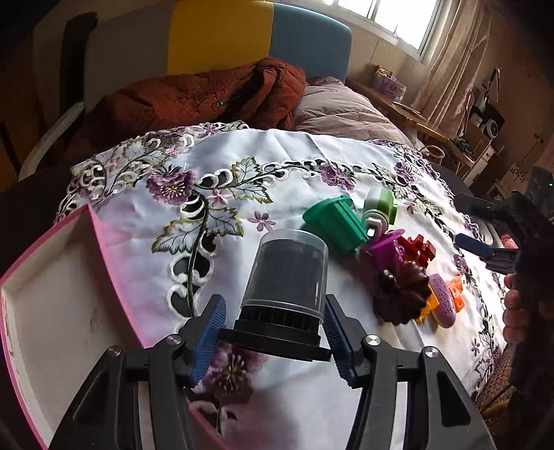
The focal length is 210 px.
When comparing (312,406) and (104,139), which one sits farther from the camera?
(104,139)

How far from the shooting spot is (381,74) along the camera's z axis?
87.4 cm

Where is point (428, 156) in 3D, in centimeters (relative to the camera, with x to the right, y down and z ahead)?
(92.2, -50.4, 93.7)

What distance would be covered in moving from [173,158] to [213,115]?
0.27 meters

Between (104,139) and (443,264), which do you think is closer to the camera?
(443,264)

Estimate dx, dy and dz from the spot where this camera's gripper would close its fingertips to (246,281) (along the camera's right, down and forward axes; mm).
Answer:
(-22, 0, 50)

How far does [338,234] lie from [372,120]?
20.06 inches

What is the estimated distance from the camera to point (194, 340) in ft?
0.24

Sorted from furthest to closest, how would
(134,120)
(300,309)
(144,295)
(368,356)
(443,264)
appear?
(134,120) > (443,264) > (144,295) > (300,309) > (368,356)

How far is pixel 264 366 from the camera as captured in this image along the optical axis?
0.14 meters

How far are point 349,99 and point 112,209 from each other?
67.2 cm

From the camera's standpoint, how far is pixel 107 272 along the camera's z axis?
0.13 m

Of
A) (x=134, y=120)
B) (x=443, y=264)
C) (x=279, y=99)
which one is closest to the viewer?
(x=443, y=264)

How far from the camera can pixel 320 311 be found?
9.9 centimetres

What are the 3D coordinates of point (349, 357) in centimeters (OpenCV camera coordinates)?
(2.9, 4.3, 6.7)

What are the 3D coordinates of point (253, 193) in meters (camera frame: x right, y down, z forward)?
(-0.022, -0.056, 0.241)

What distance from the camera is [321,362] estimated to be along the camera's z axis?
153 mm

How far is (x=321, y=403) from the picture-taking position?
13.2 centimetres

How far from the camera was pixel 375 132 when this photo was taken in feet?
1.61

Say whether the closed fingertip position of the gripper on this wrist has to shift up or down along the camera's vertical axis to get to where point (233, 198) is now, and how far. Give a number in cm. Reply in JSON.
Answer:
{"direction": "up", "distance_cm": 8.3}

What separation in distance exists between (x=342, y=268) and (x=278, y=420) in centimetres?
15.8

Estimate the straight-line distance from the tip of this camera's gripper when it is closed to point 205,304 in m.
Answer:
0.07

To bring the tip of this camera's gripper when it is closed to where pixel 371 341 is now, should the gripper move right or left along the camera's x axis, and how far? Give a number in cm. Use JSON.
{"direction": "right", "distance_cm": 3.9}

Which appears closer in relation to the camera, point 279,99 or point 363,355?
point 363,355

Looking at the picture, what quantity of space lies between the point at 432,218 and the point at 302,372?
1.184 ft

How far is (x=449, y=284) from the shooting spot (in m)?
0.22

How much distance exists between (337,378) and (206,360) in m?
0.13
